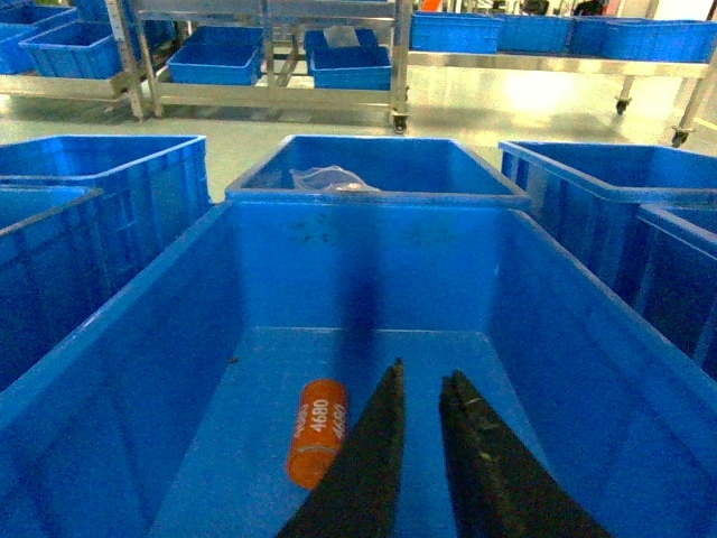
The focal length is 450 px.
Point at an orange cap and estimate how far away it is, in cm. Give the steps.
Pixel: (316, 430)
Opposite edges: (307, 489), (330, 379)
Size in the image = √((330 - 307)² + (489 - 379)²) = 112 px
Real size ≈ 8.8 cm
Distance = focal length · real size / size in the image = 450 · 8.8 / 112 = 35.4 cm
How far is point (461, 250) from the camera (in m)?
0.503
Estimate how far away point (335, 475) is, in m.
0.066
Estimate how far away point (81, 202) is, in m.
0.469
